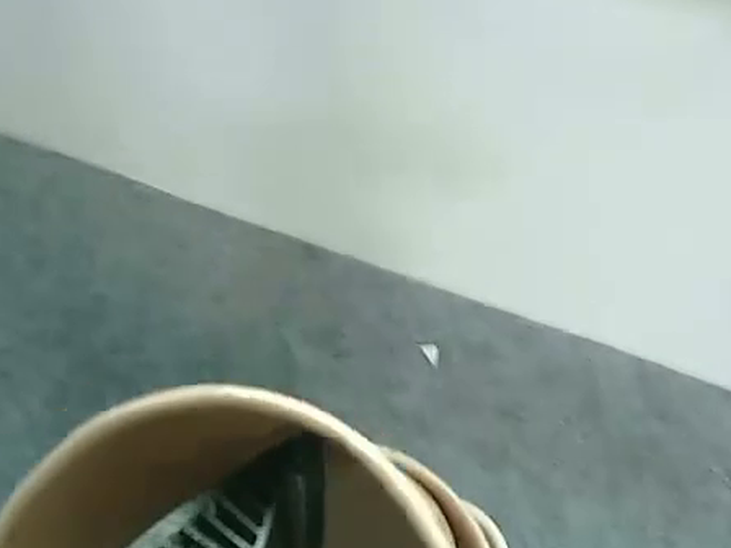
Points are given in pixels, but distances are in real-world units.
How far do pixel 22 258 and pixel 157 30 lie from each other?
15.5 cm

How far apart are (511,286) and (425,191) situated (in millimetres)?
77

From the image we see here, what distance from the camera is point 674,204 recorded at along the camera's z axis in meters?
0.35

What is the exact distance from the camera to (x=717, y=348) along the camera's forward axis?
0.40m

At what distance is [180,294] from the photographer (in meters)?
0.43

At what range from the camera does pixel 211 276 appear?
1.431 feet

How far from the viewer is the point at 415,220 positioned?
418mm

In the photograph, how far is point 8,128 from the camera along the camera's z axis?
498 millimetres

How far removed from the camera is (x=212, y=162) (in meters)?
0.45

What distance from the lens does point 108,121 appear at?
0.46 meters

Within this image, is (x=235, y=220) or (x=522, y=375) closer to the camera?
(x=522, y=375)

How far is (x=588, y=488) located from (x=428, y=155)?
0.616 ft

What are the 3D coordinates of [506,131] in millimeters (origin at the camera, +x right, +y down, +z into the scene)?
(68, -68, 356)

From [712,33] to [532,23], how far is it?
7.0 cm

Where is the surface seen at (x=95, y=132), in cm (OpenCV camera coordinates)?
(-16.9, -8.8, 46.9)

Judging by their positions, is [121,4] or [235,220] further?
[235,220]

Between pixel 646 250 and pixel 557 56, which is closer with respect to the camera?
pixel 557 56
